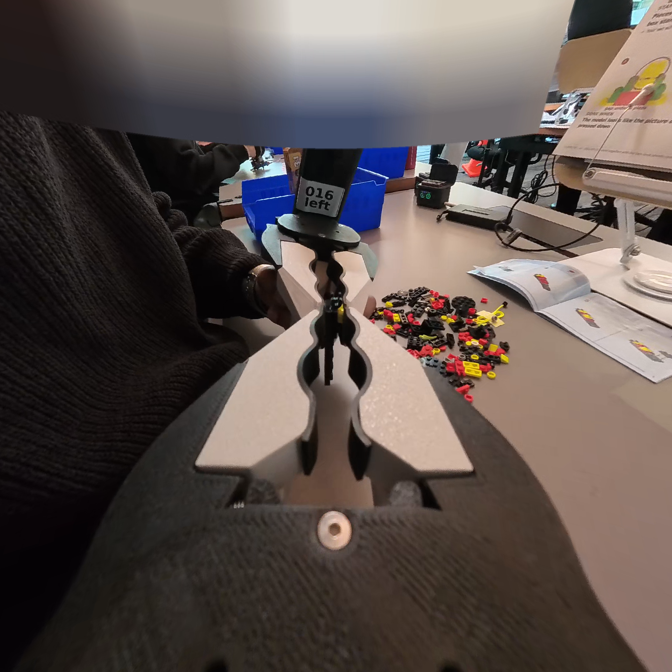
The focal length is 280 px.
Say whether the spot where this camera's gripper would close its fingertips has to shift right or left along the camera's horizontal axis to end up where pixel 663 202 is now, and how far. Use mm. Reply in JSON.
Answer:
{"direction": "right", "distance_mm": 353}

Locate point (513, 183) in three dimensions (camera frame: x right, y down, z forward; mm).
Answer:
(1409, -1204, 2232)

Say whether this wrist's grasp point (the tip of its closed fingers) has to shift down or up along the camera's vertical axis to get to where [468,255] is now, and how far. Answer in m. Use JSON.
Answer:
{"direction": "up", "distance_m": 0.132}

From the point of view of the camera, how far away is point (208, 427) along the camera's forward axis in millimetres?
73

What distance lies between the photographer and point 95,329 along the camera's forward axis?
193 millimetres

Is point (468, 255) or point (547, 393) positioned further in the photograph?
point (468, 255)

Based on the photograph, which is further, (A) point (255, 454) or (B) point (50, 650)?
(A) point (255, 454)

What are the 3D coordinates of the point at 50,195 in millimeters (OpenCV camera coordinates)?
(-169, -83, 167)

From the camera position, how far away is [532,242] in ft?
1.812

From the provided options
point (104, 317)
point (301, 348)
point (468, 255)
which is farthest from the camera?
point (468, 255)

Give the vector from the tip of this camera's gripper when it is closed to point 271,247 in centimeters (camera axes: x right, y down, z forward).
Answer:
(-4.6, -4.8, 4.7)

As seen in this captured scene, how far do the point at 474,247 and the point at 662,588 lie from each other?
49.5cm

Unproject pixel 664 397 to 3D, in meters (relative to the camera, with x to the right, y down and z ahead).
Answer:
(0.307, 0.058, 0.264)

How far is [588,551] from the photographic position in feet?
0.599

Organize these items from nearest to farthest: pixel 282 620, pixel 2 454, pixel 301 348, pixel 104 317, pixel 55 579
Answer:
pixel 282 620 < pixel 301 348 < pixel 2 454 < pixel 55 579 < pixel 104 317

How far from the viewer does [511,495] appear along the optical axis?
5.9cm

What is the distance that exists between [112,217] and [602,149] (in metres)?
0.541

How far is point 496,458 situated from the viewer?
2.60 inches

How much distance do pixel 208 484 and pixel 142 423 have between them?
0.580ft

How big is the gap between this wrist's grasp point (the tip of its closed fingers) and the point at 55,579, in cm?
21.4

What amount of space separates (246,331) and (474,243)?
46.1 cm

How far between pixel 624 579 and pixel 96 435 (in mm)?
333

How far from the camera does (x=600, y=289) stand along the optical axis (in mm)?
398

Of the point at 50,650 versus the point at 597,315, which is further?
the point at 597,315

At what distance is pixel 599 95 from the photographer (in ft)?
1.186

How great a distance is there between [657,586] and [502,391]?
0.495 feet

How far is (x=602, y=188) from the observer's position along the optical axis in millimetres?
350
